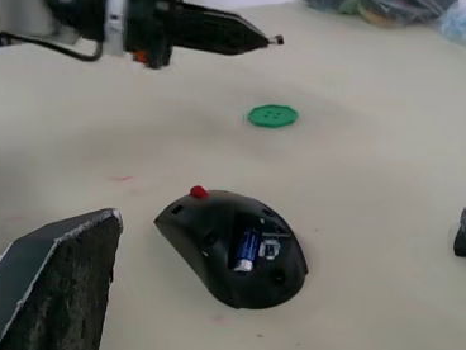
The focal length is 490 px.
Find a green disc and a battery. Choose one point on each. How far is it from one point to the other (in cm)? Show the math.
Green disc: at (274, 114), depth: about 48.0 cm
Battery: at (248, 246), depth: about 27.5 cm
Gap in the image plane: about 11.0 cm
Depth gap = 48.0 - 27.5 = 20.5 cm
Distance = sqrt(gap in the image plane^2 + depth gap^2) = sqrt(11.0^2 + 20.5^2) = 23.3 cm
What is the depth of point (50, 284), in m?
0.068
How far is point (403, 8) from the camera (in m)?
0.751
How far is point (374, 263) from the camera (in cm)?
29.2
